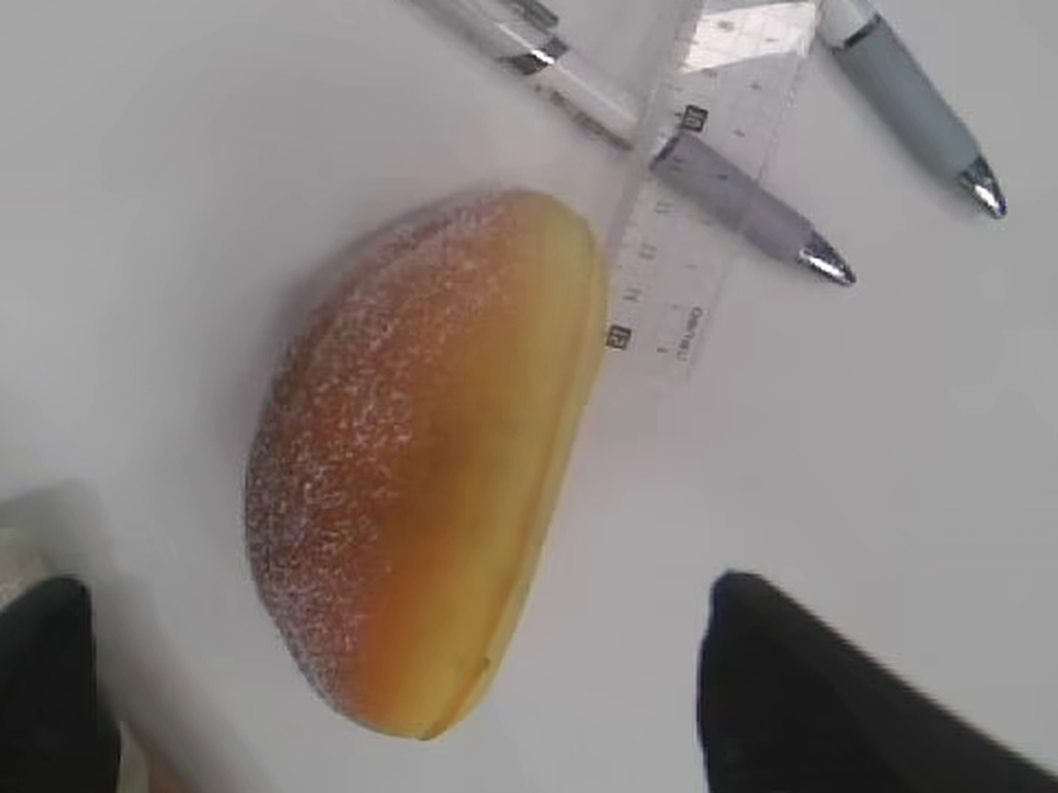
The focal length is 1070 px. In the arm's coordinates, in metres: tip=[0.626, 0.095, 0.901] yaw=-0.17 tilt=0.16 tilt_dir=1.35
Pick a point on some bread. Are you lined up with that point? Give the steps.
Bread: pixel (428, 395)
Spot straight below the gripper: (390, 456)
Error right in the image ≈ 0.006 m
Error up in the image ≈ 0.011 m
Image right, in the arm's axes = (cos(yaw), sin(yaw)) = (cos(-0.17), sin(-0.17)) = (0.986, -0.169)
Image up, in the arm's axes = (-sin(yaw), cos(yaw)) = (0.169, 0.986)
Move = error right * image right + error up * image up = 0.006 * (0.986, -0.169) + 0.011 * (0.169, 0.986) = (0.008, 0.010) m
New position = tip + move = (0.626, 0.095) + (0.008, 0.010) = (0.634, 0.105) m
Distance to move = sqrt(0.008^2 + 0.010^2) = 0.013 m
Lined up (within 0.02 m)? 0.013 < 0.02, so yes
